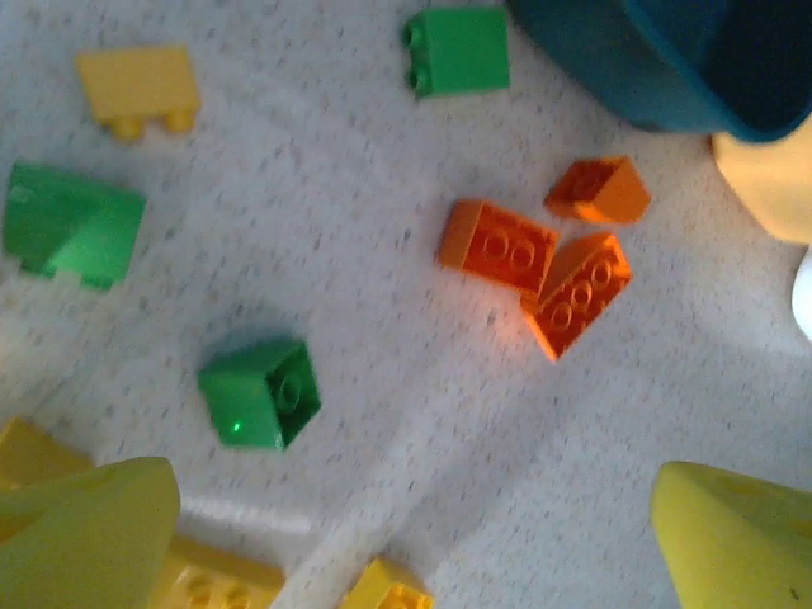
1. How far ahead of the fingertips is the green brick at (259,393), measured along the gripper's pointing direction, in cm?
6.9 cm
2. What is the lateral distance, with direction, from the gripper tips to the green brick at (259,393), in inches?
left: 2.1 in
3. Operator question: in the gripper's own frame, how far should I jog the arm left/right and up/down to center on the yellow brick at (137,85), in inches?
left: 3.3 in, then up: 2.5 in
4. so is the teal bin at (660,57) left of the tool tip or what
nope
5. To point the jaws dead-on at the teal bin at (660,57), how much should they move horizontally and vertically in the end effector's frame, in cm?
right: 8.9 cm, then up: 7.2 cm
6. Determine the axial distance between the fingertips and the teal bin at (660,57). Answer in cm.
13.4 cm
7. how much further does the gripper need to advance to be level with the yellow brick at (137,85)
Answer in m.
0.094 m
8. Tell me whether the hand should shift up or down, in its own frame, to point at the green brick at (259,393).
down
